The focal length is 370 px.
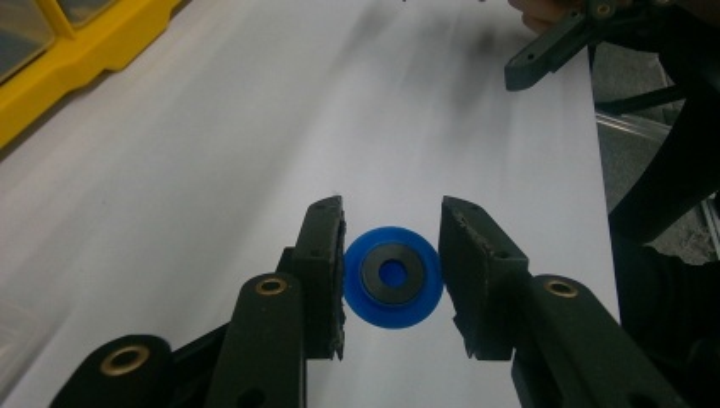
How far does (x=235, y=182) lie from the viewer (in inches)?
7.68

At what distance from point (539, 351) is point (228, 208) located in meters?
0.159

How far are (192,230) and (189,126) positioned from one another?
2.67 inches

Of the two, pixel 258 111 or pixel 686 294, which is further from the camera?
pixel 686 294

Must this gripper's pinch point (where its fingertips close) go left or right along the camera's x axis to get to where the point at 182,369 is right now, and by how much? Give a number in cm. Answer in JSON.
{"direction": "left", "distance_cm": 3.9}

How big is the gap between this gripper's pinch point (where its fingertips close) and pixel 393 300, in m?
0.031

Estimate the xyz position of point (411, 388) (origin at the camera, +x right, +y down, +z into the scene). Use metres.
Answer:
(0.022, 0.078, 0.155)

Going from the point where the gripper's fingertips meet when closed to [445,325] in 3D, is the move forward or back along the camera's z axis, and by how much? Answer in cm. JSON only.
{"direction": "forward", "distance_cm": 5.7}

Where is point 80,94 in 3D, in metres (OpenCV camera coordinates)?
(-0.162, -0.064, 0.212)

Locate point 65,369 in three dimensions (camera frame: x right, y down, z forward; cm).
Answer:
(-11.4, 6.4, 14.1)

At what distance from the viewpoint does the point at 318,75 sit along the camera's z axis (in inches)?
9.72

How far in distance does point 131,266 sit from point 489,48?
283mm

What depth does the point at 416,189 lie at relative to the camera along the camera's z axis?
0.686ft

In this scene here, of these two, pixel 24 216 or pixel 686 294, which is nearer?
pixel 24 216

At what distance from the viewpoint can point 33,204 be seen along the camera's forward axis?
6.85 inches

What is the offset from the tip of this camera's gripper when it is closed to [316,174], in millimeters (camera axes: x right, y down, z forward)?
(-34, -24, 92)

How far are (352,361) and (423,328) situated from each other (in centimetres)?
3.6

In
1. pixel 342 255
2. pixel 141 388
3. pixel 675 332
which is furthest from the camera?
pixel 675 332

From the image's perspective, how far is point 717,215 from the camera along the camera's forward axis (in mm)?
1025

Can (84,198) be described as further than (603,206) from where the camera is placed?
No

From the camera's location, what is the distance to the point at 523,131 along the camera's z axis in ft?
0.805

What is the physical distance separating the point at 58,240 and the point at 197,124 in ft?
0.291

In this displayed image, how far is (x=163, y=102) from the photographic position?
21.7 centimetres

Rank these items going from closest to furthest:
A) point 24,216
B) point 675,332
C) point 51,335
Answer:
point 51,335 → point 24,216 → point 675,332

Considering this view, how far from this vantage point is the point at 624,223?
1.433 ft

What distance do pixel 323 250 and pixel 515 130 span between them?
8.25 inches

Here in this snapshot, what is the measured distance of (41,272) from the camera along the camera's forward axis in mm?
159
